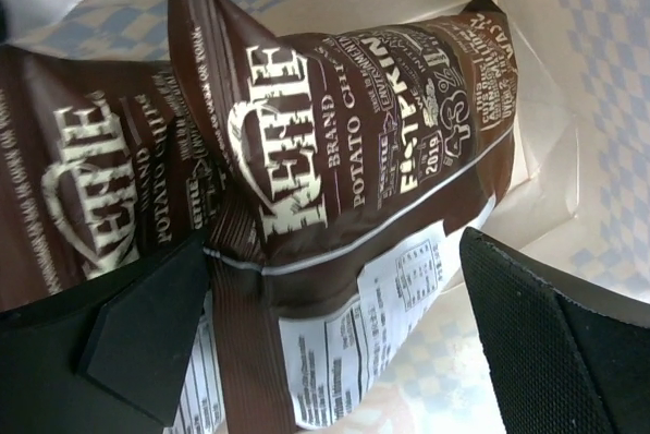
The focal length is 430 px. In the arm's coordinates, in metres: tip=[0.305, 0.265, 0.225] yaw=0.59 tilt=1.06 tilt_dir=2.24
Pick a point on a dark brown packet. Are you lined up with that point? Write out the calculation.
Dark brown packet: at (351, 151)
Where the gripper would land if it went straight down: (333, 230)
Gap right in the image ≈ 0.009 m
Gap up in the image ≈ 0.023 m
Image right, in the arm's axes = (cos(yaw), sin(yaw)) = (cos(0.59), sin(0.59)) = (0.831, 0.556)
Image up, in the arm's axes = (-sin(yaw), cos(yaw)) = (-0.556, 0.831)
Move = gap right × image right + gap up × image up = 0.009 × (0.831, 0.556) + 0.023 × (-0.556, 0.831) = (-0.005, 0.024) m
Target = tip + move = (0.305, 0.265) + (-0.005, 0.024) = (0.300, 0.289) m
Length of the move = √((-0.005)² + 0.024²) = 0.025 m
Lined up (within 0.02 m)? 0.025 ≥ 0.02, so no
